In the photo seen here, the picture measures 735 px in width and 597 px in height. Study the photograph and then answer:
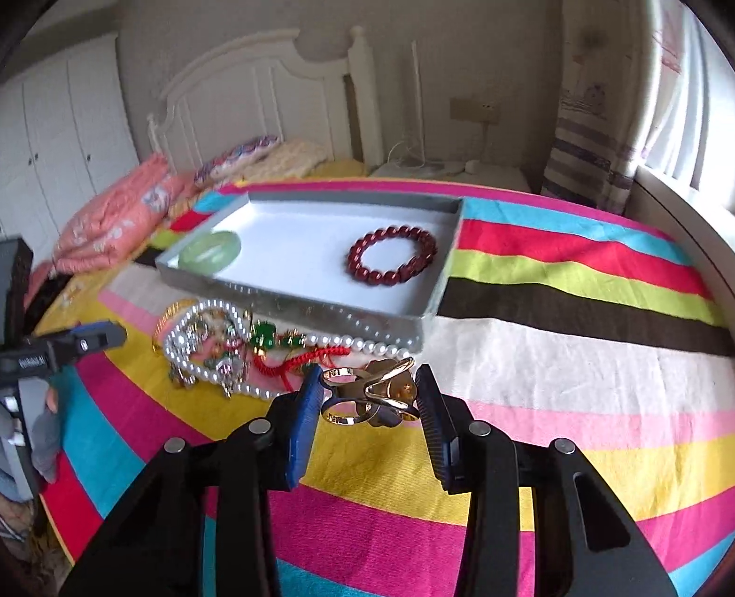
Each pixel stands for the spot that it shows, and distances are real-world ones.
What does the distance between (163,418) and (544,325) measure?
27.3 cm

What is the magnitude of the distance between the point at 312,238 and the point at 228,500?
27.2 cm

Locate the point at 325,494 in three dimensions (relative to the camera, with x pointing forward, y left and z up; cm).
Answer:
(11.5, 2.0, -9.4)

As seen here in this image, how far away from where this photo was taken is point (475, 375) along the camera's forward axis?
156 millimetres

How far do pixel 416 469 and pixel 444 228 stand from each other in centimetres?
21.9

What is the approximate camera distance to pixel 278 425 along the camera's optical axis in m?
0.08

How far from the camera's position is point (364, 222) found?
306 mm

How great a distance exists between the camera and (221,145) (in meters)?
1.21

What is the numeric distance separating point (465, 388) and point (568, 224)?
264mm

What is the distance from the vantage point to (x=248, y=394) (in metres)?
0.16

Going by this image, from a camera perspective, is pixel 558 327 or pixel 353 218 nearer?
pixel 558 327

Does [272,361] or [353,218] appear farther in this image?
[353,218]

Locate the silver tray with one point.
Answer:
[291,292]

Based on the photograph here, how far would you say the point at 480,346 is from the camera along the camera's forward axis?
0.559 ft

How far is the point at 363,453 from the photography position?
13.0cm

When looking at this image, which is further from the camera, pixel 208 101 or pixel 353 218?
pixel 208 101

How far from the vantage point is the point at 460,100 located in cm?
80.3

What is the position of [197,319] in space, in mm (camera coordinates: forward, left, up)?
(207, 139, -17)
